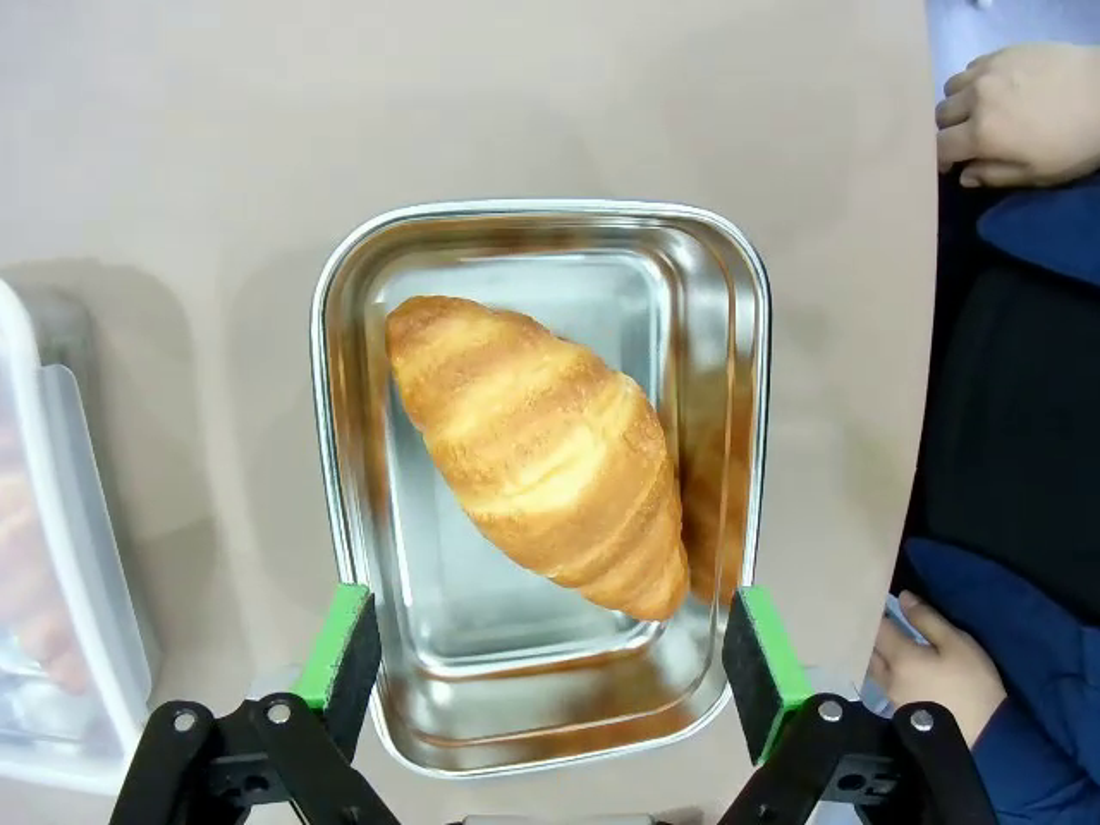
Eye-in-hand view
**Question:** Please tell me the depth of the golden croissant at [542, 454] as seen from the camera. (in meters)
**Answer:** 0.177

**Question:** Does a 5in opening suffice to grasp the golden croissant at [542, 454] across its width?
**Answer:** Yes

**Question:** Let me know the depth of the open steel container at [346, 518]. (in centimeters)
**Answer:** 16.5

